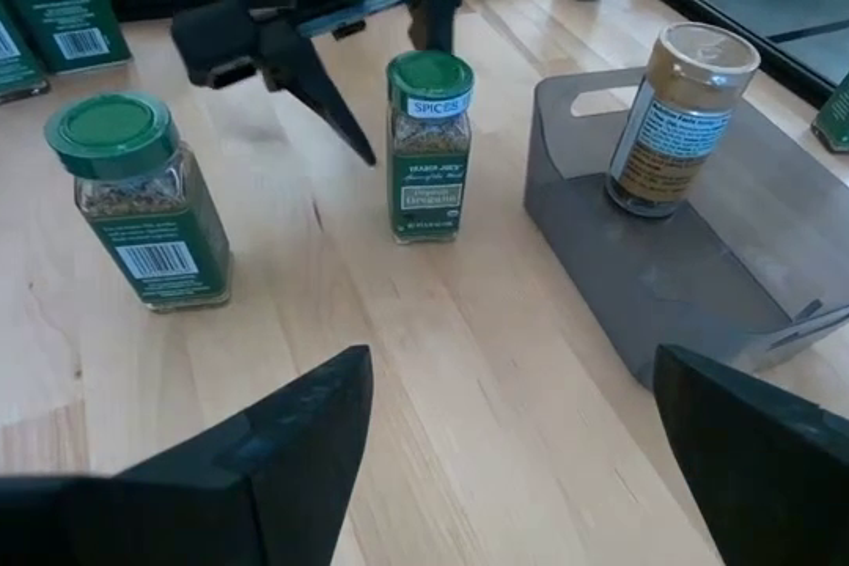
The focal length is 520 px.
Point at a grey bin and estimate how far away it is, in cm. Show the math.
Position in the image: (733, 280)
Edges: (573, 280), (792, 140)
Size in the image = sqrt((792 - 573)^2 + (280 - 140)^2) = 260 px
Real size ≈ 15.5 cm
Depth = focal length * real size / size in the image = 520 * 15.5 / 260 = 31.0 cm
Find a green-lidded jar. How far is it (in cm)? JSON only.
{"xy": [142, 197], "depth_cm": 21.5}
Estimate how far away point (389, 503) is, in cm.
22.9
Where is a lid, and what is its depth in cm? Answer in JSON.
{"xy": [110, 134], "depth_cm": 20.3}
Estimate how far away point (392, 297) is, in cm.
30.0
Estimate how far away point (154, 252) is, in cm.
23.7
